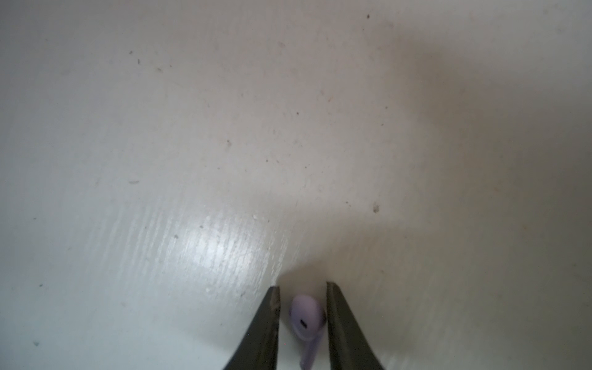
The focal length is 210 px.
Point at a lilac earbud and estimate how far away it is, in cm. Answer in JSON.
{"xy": [307, 312], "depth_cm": 9.3}
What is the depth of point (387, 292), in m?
0.098
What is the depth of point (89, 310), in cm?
9.8
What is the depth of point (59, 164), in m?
0.097
